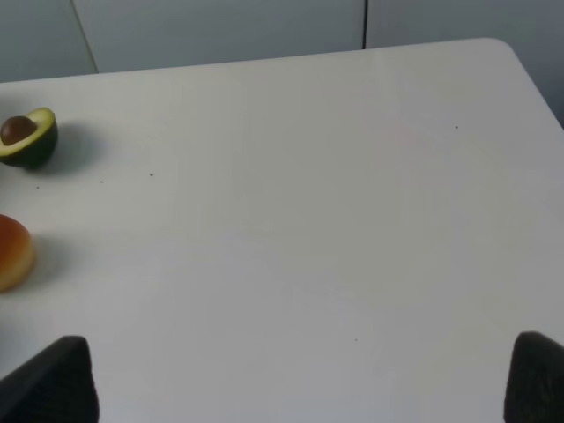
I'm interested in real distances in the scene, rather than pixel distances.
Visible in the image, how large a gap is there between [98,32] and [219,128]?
28.8cm

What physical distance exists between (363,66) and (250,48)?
18.8cm

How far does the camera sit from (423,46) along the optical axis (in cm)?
64.8

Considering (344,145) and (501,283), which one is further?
(344,145)

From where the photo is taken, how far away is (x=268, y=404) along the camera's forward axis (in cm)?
37.0

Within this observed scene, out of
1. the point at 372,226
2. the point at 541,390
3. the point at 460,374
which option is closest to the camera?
the point at 541,390

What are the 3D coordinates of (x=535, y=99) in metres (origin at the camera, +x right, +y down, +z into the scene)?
(0.269, -0.121, 0.580)

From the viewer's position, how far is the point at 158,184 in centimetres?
51.2

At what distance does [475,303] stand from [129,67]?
574 millimetres

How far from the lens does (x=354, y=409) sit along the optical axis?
14.42 inches

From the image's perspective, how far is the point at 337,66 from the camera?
631mm

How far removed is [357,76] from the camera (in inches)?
24.29

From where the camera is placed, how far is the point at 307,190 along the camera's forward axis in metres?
0.501

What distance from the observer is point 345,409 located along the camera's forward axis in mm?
367

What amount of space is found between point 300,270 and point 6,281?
236mm

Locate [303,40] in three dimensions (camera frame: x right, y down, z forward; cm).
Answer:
(2.7, -23.4, 73.6)

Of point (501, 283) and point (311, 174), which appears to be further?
point (311, 174)

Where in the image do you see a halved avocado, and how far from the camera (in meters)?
[27, 140], 0.517 meters
